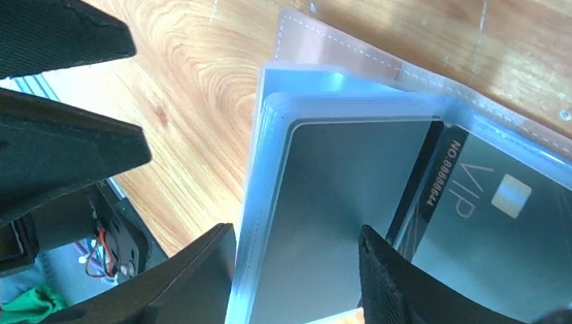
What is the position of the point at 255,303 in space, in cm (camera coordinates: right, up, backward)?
(-1.0, -4.5, -14.1)

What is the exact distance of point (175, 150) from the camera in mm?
305

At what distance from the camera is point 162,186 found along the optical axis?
0.34 meters

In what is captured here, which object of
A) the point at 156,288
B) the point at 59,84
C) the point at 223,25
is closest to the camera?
the point at 156,288

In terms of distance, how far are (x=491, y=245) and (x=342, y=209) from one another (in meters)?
0.05

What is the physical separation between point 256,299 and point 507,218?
0.266 feet

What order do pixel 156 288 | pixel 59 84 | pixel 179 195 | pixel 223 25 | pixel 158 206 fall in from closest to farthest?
pixel 156 288
pixel 223 25
pixel 179 195
pixel 158 206
pixel 59 84

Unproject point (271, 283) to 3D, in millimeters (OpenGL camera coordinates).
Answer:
(-4, -38, -140)

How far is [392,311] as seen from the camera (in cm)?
8.3

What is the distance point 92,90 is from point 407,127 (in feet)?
1.14

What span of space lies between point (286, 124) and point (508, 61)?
0.07 metres

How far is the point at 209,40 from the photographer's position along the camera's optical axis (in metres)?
0.24

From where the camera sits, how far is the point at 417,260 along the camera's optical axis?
6.17 inches

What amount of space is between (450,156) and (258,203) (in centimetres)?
6.4

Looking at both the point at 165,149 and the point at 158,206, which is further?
the point at 158,206

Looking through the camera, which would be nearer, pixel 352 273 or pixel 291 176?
pixel 291 176

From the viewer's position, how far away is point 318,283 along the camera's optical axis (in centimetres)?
15.2

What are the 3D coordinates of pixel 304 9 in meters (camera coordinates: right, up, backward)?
(0.008, 0.063, -0.185)

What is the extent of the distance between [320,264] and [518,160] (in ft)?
0.23

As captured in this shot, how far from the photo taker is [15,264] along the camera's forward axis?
1.242 ft

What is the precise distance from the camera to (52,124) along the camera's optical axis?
10.7 centimetres

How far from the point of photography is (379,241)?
12.1 cm

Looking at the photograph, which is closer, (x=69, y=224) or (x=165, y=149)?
(x=165, y=149)
